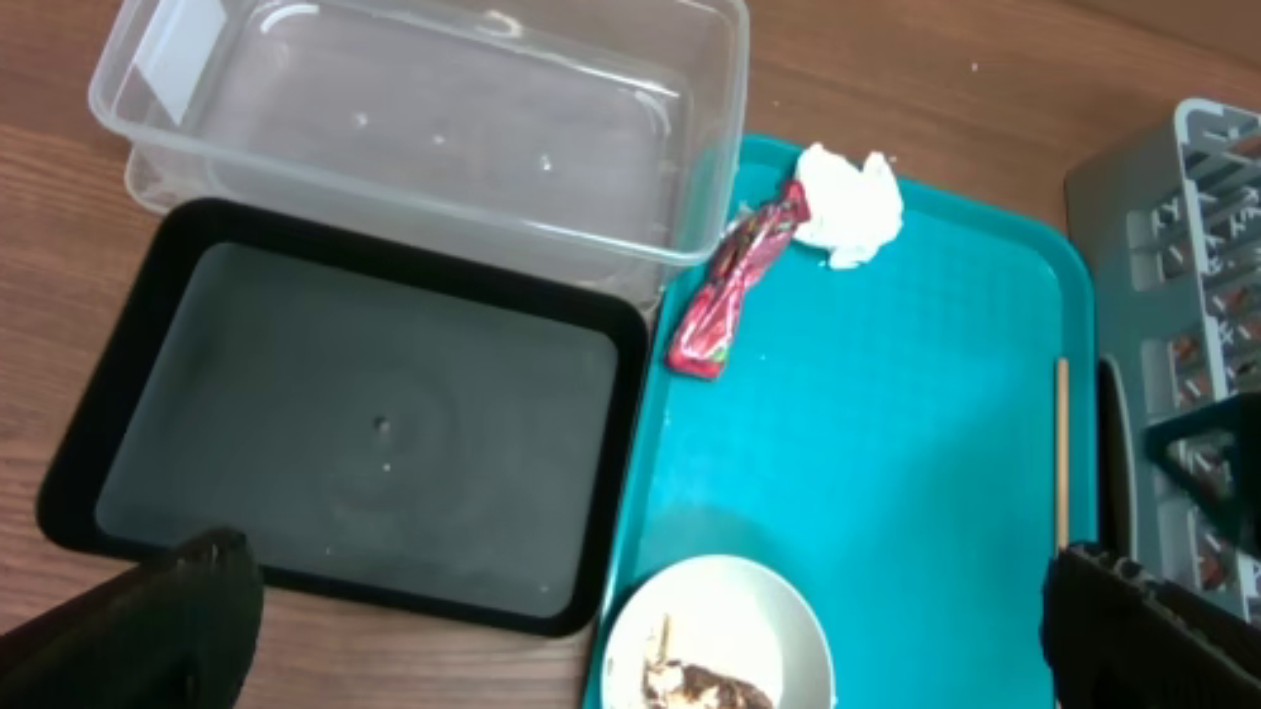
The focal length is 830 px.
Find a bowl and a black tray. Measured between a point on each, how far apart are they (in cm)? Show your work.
Bowl: at (735, 608), depth ≈ 44.7 cm
Black tray: at (363, 396), depth ≈ 45.8 cm
Gap across the image ≈ 23.6 cm
Depth gap = 45.8 − 44.7 = 1.1 cm
Total distance = √(gap across the image² + depth gap²) = √(23.6² + 1.1²) = 23.6 cm
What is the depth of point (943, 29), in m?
0.668
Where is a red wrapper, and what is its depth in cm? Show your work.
Location: (750, 246)
Edge pixels: (684, 372), (793, 180)
Size in pixels = √((793 − 684)² + (372 − 180)²) = 221 px
Physical size ≈ 14.1 cm
Distance from the camera = focal length × physical size ÷ size in pixels = 830 × 14.1 ÷ 221 = 53.0 cm
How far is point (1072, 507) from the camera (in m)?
0.536
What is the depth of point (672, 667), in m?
0.425
